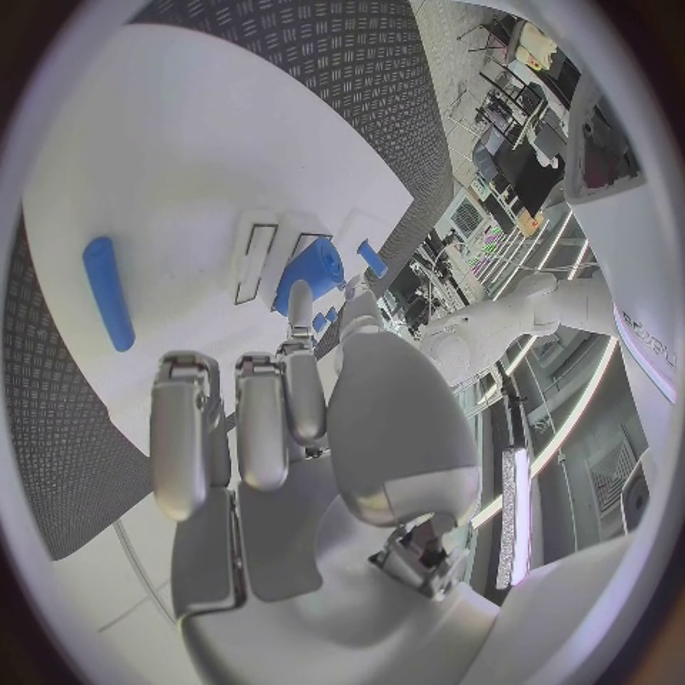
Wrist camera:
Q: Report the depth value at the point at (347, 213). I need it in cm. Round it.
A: Somewhere near 18 cm.
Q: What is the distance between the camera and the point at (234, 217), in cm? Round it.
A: 10 cm, roughly.
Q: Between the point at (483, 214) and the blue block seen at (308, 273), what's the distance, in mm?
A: The distance is about 2977 mm.
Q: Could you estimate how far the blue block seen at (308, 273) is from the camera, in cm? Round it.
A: Around 13 cm.
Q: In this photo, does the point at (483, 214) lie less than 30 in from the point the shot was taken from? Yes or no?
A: No
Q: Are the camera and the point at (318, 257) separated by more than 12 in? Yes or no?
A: No
